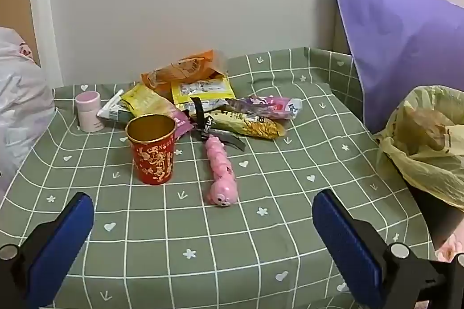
- To check whether a tray fits between them, you run a ruler from the yellow packet @ (247, 124) toward the paper cup. Which way in the picture does it point, left or right?
(A) left
(B) right
- A
- Copying the photo's arrangement of the pink piglet toy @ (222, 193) and the pink jar onto a shelf, which side would the pink piglet toy occupy, right or left?
(A) left
(B) right
- B
- If you convert top-origin pixel y to y-up coordinates using y' = height - y, which has the smaller y', the pink jar or the pink piglet toy?
(A) the pink piglet toy
(B) the pink jar
- A
- If the pink jar were mistakenly moved to exactly where the yellow packet @ (247, 124) is, would it shift to the left or right?
(A) right
(B) left
- A
